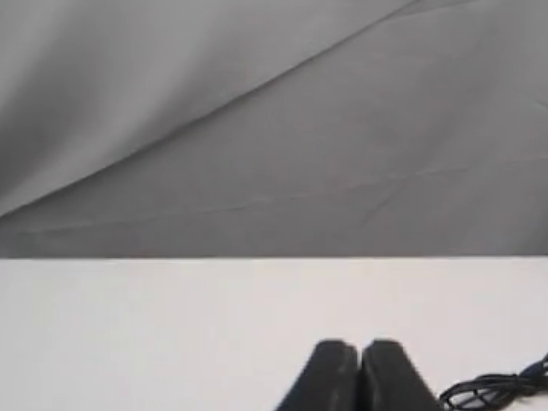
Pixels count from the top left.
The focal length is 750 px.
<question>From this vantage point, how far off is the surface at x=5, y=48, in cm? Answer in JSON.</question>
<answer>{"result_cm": 118.4}</answer>
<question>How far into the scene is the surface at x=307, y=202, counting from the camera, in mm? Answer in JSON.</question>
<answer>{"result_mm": 1207}</answer>
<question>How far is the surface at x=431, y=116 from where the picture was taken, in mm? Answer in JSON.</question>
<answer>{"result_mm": 1101}</answer>
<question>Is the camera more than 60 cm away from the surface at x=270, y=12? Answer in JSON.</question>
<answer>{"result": true}</answer>
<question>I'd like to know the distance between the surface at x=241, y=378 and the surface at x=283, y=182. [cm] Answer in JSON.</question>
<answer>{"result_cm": 66.0}</answer>
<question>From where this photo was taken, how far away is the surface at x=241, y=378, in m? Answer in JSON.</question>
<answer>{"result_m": 0.564}</answer>
